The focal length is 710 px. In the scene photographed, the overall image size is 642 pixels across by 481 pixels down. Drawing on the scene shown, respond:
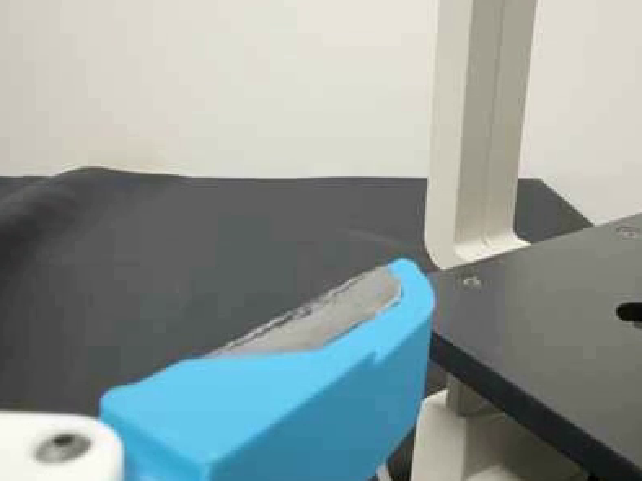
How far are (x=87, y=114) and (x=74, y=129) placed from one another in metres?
0.03

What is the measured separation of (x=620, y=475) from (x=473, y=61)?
17.5 centimetres

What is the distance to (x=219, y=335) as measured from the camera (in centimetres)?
61.9

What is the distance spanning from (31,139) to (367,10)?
1.558 ft

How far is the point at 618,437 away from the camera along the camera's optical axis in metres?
0.21

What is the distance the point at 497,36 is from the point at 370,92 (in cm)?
55.7

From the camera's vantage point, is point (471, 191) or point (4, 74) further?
point (4, 74)

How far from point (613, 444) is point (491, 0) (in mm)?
185

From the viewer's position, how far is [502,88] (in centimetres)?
31.7

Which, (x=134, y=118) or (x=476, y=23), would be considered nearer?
(x=476, y=23)

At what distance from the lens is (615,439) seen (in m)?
0.21

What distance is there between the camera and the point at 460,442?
0.32m

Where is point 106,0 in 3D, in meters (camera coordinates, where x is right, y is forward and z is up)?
(-0.260, 0.844, 0.291)

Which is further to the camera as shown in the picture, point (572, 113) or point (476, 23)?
point (572, 113)

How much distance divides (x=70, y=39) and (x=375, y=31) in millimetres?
379

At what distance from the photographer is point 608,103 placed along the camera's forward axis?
843 millimetres

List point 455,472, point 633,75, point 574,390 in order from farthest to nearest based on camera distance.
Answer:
point 633,75, point 455,472, point 574,390

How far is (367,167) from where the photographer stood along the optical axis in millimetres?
903

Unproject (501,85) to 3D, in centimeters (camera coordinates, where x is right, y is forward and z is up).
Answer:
(8.1, 31.6, 7.0)

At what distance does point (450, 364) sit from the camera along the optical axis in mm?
259

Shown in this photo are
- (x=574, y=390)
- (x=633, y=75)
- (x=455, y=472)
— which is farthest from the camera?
(x=633, y=75)

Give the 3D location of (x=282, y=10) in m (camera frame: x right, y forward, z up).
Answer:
(-0.045, 0.824, 0.273)

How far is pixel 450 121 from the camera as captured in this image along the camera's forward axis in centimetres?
31.5
